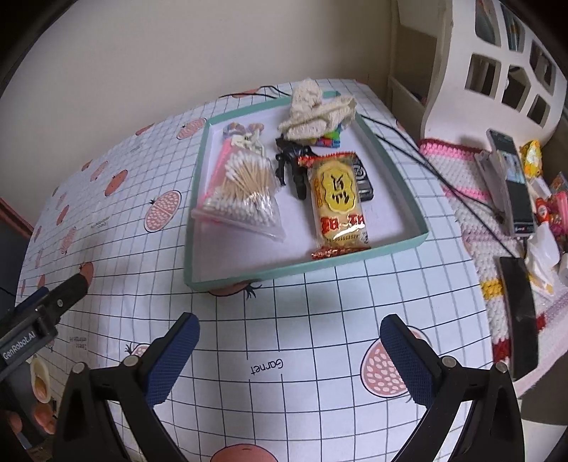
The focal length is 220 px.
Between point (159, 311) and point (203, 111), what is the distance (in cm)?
42.3

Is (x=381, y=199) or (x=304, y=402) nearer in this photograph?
(x=304, y=402)

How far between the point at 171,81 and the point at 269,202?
486 mm

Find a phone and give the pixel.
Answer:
(511, 185)

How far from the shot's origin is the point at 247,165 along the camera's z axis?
20.9 centimetres

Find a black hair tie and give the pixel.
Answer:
(289, 156)

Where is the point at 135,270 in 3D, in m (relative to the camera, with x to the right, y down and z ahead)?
(-0.200, 0.028, 0.236)

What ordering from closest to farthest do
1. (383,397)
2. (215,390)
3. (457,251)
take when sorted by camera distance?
(383,397), (215,390), (457,251)

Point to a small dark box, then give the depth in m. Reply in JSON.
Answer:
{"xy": [364, 178], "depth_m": 0.211}

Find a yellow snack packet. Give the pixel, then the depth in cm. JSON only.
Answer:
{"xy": [337, 203], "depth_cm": 19.0}

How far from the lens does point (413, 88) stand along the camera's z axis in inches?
15.71

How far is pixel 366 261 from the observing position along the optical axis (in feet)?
0.654

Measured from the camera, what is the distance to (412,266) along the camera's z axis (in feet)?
0.621

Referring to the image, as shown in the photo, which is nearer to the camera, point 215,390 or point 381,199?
point 215,390

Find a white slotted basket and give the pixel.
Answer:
[497, 68]

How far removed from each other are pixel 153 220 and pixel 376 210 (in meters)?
0.292

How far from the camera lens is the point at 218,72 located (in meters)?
0.381

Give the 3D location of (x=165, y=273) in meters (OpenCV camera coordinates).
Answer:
(-0.142, 0.028, 0.226)

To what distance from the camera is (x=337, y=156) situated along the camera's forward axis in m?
0.198

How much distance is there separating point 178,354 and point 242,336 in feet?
0.366

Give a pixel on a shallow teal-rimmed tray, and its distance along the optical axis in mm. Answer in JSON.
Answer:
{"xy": [398, 178], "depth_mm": 211}

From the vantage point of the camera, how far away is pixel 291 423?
5.75 inches

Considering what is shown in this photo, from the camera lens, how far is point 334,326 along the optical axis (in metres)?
0.179
